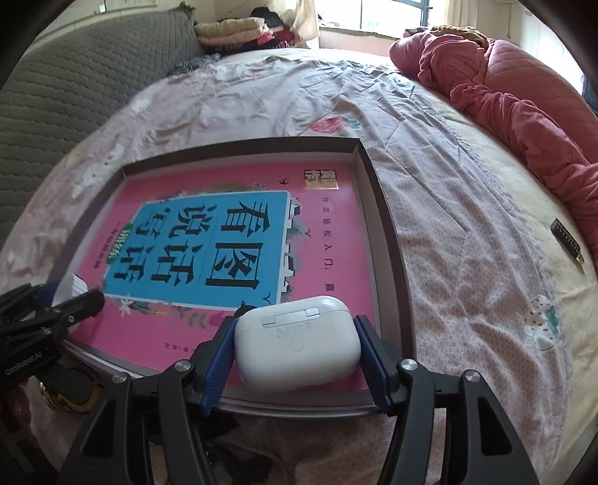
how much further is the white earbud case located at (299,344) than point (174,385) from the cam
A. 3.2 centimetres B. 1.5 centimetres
A
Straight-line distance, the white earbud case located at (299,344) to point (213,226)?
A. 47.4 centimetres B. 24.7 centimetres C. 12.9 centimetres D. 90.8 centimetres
C
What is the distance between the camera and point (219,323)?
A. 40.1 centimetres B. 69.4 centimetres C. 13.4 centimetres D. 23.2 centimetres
C
